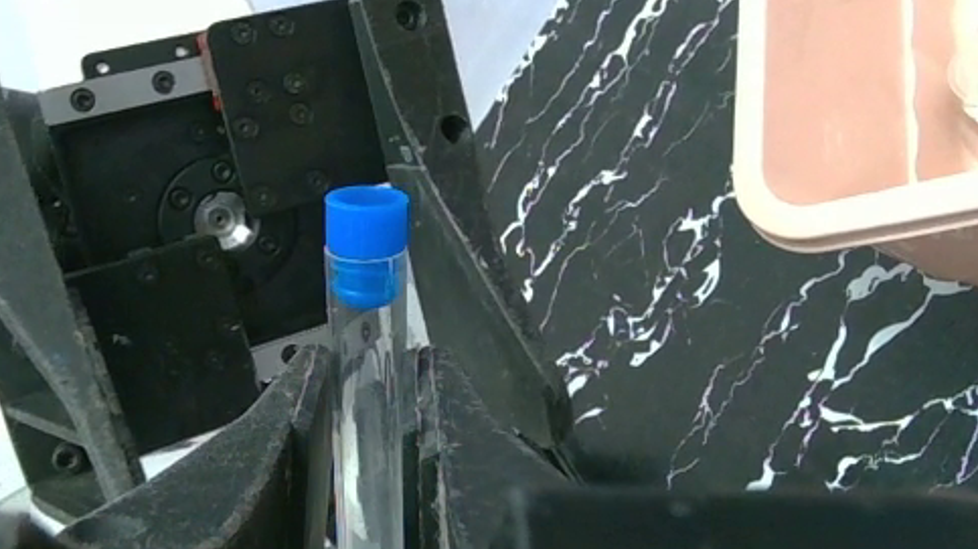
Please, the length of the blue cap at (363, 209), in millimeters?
18

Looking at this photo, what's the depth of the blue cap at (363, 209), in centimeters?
13

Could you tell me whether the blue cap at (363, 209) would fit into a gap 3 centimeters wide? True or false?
true

